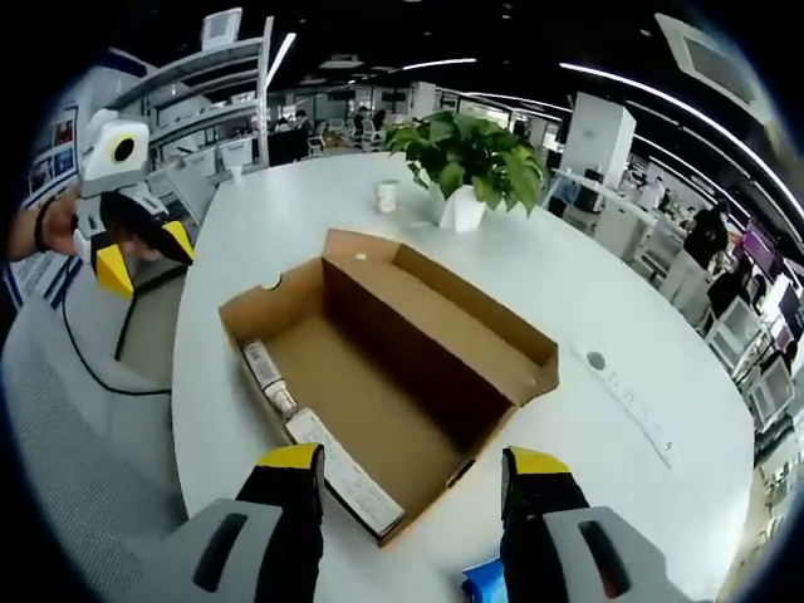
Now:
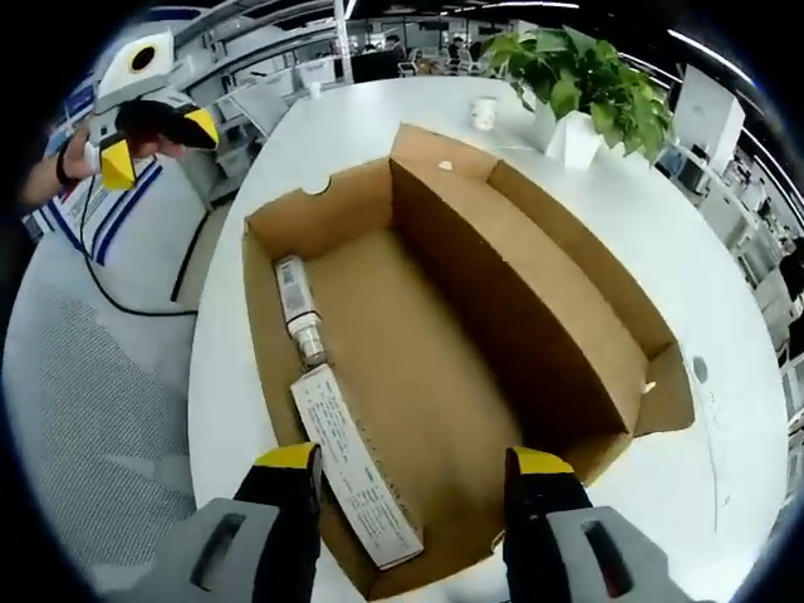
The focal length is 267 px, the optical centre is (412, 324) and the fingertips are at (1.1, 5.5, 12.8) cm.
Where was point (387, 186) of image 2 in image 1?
[321, 279]
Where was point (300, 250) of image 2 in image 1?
[260, 334]
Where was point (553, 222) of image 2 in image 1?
[447, 286]
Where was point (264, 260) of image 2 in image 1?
[235, 343]
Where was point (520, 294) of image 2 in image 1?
[426, 344]
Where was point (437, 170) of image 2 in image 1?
[356, 261]
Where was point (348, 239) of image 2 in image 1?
[295, 322]
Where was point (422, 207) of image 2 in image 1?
[347, 293]
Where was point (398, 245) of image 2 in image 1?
[333, 323]
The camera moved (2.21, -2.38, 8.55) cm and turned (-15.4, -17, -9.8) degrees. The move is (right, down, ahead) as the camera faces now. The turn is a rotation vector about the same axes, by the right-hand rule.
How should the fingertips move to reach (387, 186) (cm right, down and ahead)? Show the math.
Match in image 1: (321, 279)
Lens distortion: too large to triangulate
Estimated depth ~ 24.4 cm
Right of the camera ~ -2.6 cm
Down from the camera ~ -14.1 cm
From the fingertips = (right, down, depth) - fingertips = (-2.6, -14.1, 24.4) - (1.1, 5.5, 12.8) = (-3.7, -19.6, 11.6) cm
Between the fingers? no
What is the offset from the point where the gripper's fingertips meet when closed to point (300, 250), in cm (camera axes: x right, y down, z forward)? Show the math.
Match in image 1: (260, 334)
Lens distortion: too large to triangulate
Estimated depth ~ 25.4 cm
Right of the camera ~ -11.7 cm
Down from the camera ~ -7.8 cm
From the fingertips = (right, down, depth) - fingertips = (-11.7, -7.8, 25.4) - (1.1, 5.5, 12.8) = (-12.8, -13.3, 12.6) cm
Between the fingers? no
